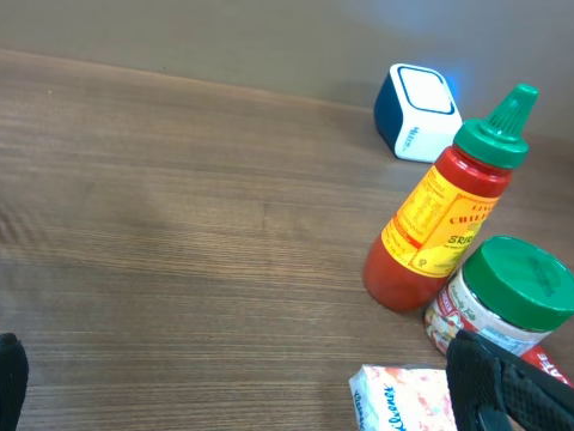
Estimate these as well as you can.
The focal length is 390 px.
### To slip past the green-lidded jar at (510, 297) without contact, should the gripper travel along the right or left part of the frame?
left

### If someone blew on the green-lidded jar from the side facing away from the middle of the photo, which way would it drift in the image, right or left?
left

